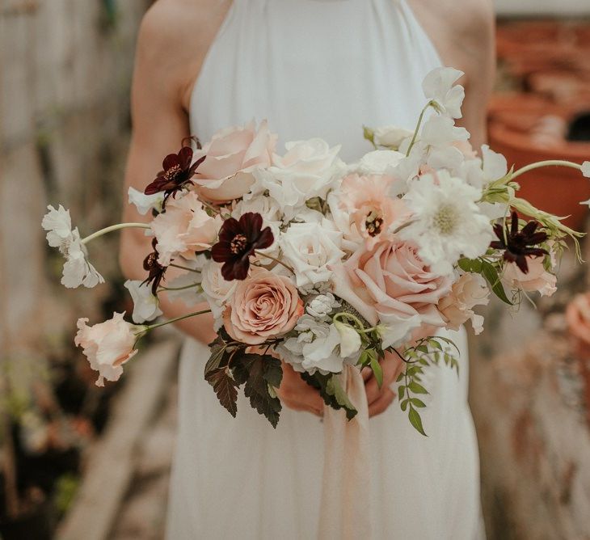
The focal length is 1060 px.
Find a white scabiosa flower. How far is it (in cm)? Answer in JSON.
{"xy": [446, 221], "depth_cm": 90.7}
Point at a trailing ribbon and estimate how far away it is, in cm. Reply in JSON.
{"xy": [347, 466], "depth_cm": 114.1}
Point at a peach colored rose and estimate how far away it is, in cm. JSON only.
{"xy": [392, 288], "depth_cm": 98.6}
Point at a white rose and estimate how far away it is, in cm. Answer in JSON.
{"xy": [299, 175], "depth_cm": 102.9}
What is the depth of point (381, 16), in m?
1.31
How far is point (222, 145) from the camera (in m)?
1.04
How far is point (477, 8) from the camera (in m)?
1.33
